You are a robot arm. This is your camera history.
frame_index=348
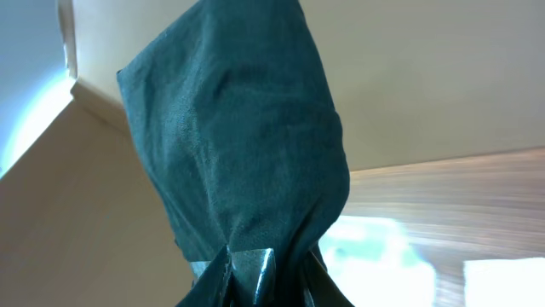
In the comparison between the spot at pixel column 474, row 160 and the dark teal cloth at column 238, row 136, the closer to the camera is the dark teal cloth at column 238, row 136.
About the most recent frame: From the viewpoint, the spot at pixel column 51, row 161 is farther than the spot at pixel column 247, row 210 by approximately 875 millimetres.
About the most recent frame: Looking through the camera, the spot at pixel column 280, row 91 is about 101 millimetres away.
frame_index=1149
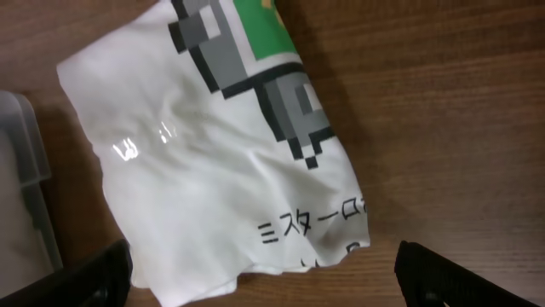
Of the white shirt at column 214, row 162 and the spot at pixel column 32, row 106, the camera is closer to the white shirt at column 214, row 162.
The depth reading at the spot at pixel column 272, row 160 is 155 millimetres.
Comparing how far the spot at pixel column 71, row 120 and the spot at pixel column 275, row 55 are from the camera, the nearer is the spot at pixel column 275, row 55.
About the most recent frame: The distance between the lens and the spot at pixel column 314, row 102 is 147 millimetres.
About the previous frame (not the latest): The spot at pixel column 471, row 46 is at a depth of 337 millimetres.
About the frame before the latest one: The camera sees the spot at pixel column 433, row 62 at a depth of 377 millimetres.
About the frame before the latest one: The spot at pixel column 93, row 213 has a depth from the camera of 985 millimetres.
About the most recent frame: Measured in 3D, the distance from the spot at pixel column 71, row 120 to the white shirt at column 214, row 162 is 139 millimetres.
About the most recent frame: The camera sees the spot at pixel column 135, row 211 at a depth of 166 millimetres.
